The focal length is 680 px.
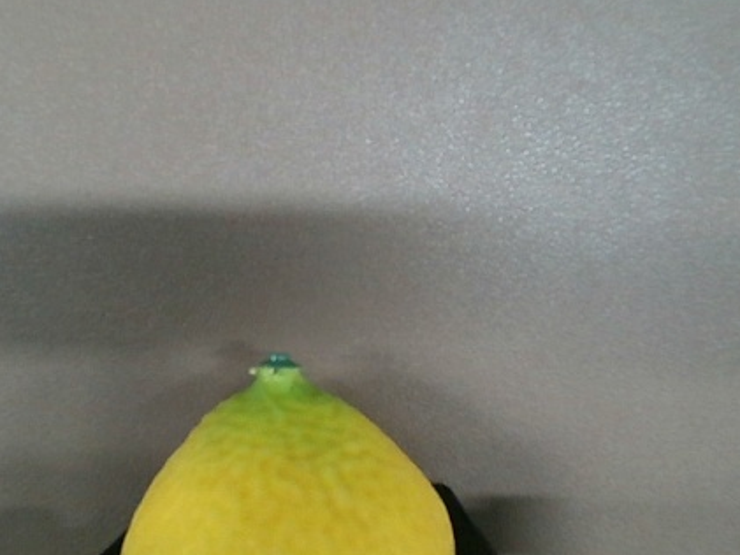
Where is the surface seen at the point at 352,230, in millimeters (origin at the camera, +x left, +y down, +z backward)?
(4, -10, -142)

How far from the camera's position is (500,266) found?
0.470ft

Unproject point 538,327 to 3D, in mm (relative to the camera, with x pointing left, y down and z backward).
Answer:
(-36, 11, -145)

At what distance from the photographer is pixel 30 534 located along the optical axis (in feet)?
0.483

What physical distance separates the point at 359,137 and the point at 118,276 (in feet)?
0.191

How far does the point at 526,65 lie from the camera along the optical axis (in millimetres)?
139

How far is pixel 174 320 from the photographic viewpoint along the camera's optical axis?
14.3 cm

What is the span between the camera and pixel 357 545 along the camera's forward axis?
0.103m

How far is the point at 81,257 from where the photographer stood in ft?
0.462

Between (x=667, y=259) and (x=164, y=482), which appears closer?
(x=164, y=482)

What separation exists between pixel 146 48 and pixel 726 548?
0.539 feet

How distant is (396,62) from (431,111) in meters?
0.012

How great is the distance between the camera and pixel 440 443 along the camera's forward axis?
14.7 cm

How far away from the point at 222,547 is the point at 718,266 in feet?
0.371

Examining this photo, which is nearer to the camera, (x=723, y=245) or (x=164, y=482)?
(x=164, y=482)

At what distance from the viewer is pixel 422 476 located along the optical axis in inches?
4.91

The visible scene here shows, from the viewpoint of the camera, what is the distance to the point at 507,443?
148mm

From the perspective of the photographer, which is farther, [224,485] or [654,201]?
[654,201]

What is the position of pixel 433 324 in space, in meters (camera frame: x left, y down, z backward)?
(-0.013, 0.010, -0.144)

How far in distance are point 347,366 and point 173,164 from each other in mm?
56
